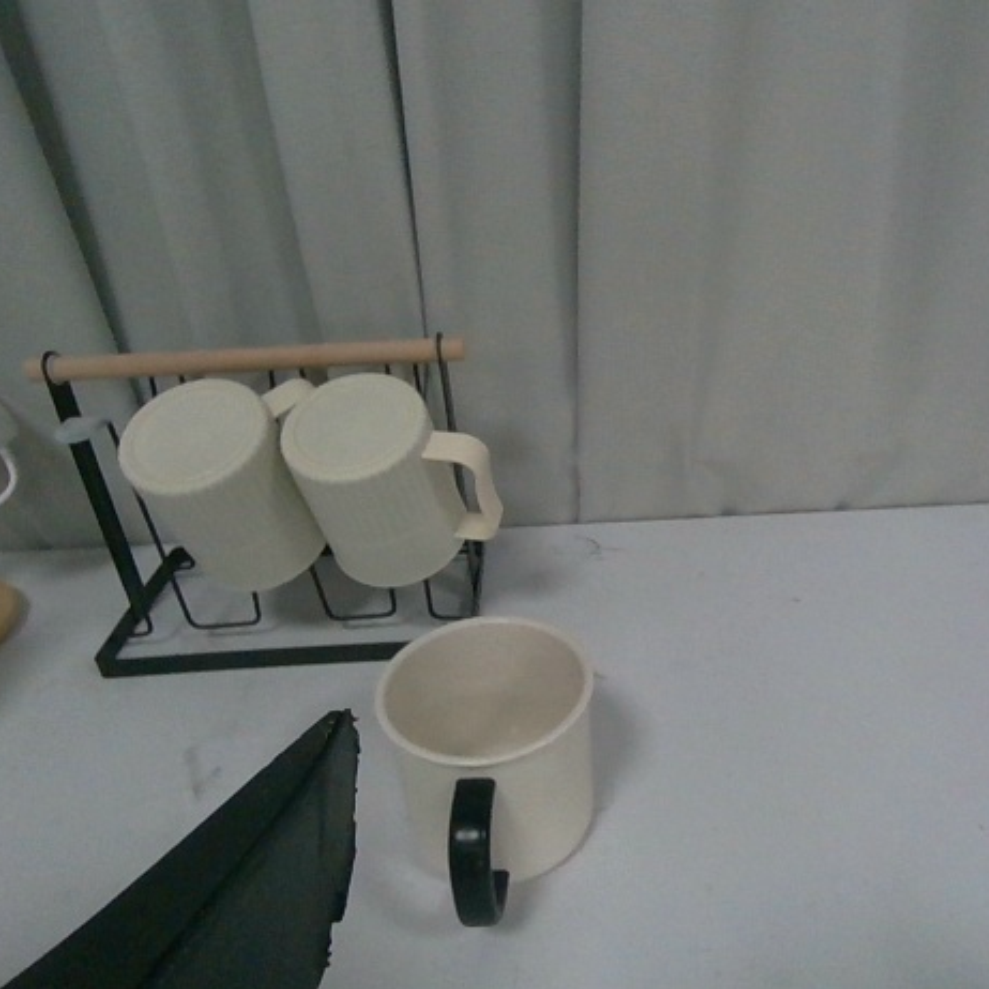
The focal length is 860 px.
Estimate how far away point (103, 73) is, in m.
0.456
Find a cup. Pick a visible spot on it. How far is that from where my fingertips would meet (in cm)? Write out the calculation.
Where the fingertips would meet: at (669, 715), depth ≈ 10.0 cm
Cup: at (480, 705), depth ≈ 43.6 cm
Forward = object depth − fingertip depth = 43.6 − 10.0 = 33.6 cm
Right of the fingertips ≈ -7.0 cm
Down from the fingertips ≈ 7.0 cm
Straight-line distance = √(forward² + right² + down²) = √(33.6² + (-7.0)² + 7.0²) = 35.0 cm
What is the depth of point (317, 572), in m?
0.575
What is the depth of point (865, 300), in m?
0.550
